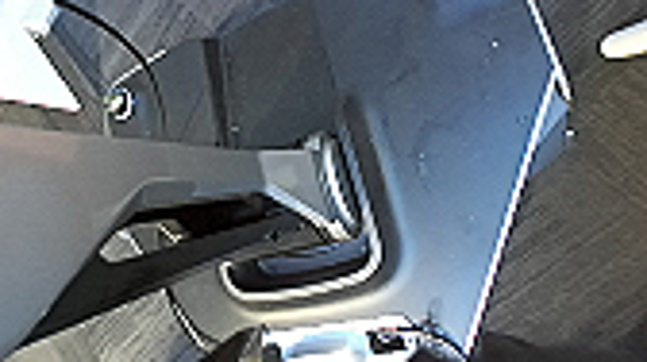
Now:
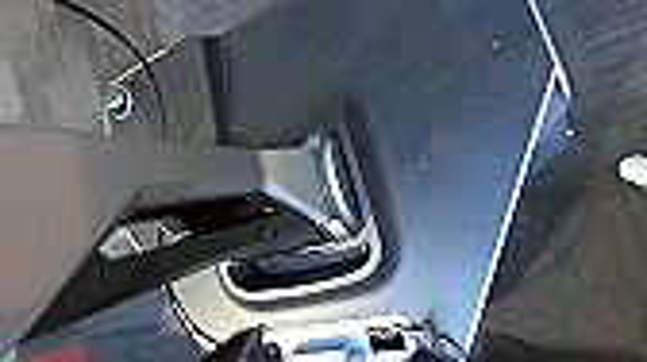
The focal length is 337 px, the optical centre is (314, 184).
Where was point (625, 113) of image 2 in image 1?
[583, 1]
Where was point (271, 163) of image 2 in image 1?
[271, 164]
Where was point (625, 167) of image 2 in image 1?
[609, 48]
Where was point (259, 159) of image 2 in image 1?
[259, 160]
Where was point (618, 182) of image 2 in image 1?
[609, 65]
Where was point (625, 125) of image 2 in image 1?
[588, 11]
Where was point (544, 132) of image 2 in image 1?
moved
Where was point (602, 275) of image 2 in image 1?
[641, 157]
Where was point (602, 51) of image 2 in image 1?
out of view
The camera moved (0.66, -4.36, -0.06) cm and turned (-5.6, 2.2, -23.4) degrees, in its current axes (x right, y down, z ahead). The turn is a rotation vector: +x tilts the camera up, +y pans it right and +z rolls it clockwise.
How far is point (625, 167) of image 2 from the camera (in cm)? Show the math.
Match in image 1: (609, 48)
Lens distortion: small
With the camera's turn undone = (609, 48) rotated by (5.6, -2.2, 23.4) degrees = (630, 142)
Disparity in y = 142 - 167 = -25 px
Pixels from centre = 142 - 184 = -42 px
Depth = (focal length * move down - pixels from centre * move ahead) / disparity = (337 * (-4.36) - (-42) * (-0.06)) / (-25) = (-1469.32 - 2.52) / (-25) = -1471.84 / (-25) = 58.9 cm
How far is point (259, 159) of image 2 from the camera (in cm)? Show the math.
Match in image 1: (259, 160)
Lens distortion: small
With the camera's turn undone = (259, 160) rotated by (5.6, -2.2, 23.4) degrees = (266, 104)
Disparity in y = 104 - 159 = -55 px
Pixels from centre = 104 - 184 = -80 px
Depth = (focal length * move down - pixels from centre * move ahead) / disparity = (337 * (-4.36) - (-80) * (-0.06)) / (-55) = (-1469.32 - 4.8) / (-55) = -1474.12 / (-55) = 26.8 cm
